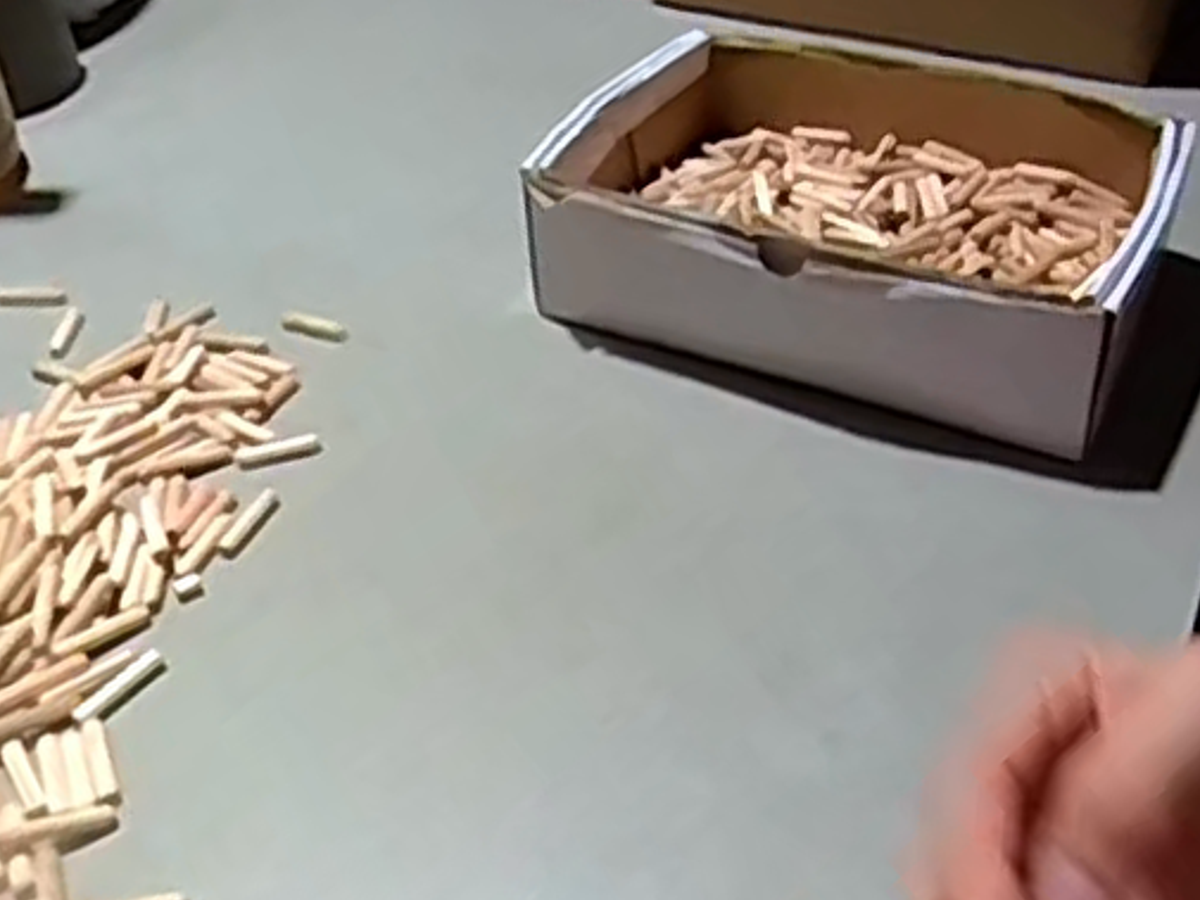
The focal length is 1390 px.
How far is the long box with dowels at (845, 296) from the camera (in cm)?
59.4
